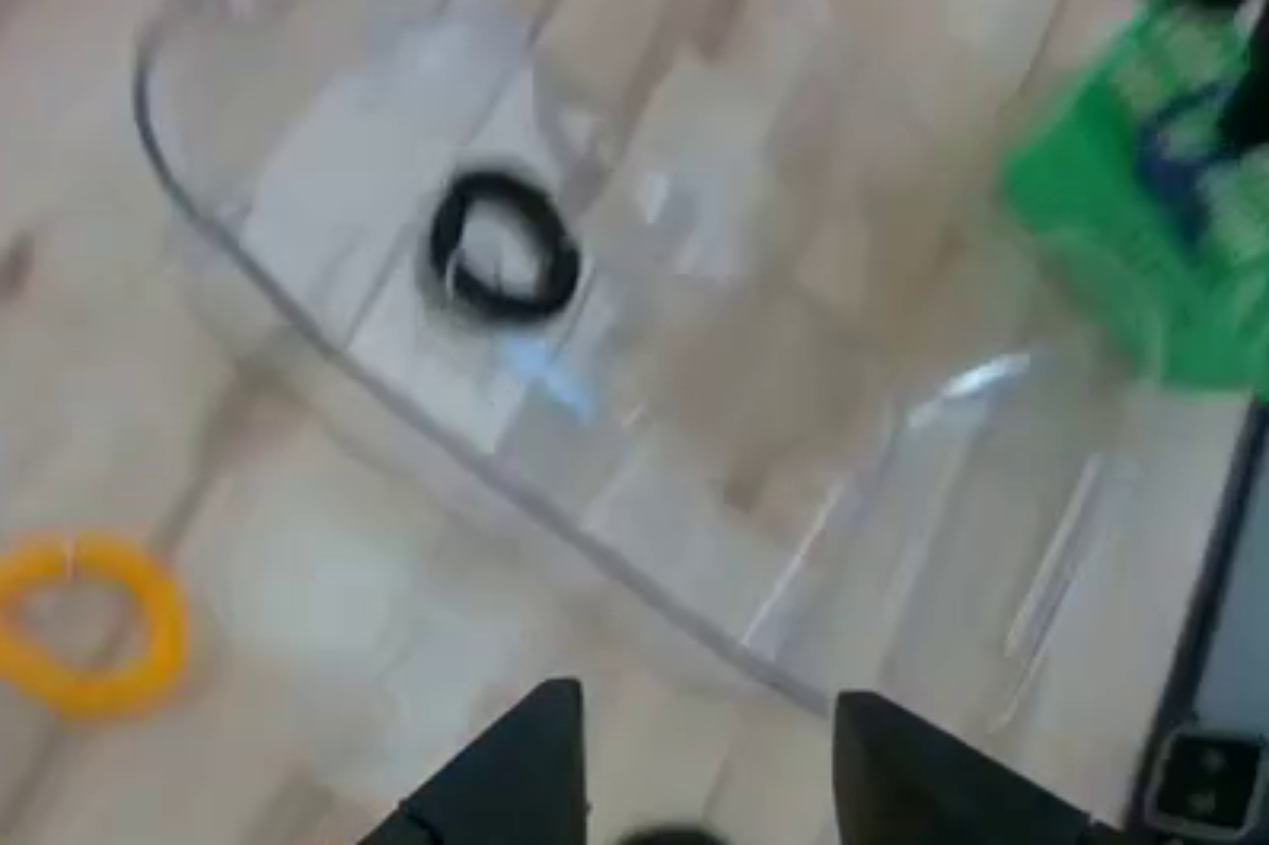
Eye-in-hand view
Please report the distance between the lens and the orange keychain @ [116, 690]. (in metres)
0.275 metres
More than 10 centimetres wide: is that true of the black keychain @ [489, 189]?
no
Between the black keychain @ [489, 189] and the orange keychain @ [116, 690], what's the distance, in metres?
0.186 metres
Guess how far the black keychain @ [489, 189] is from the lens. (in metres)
0.327 metres
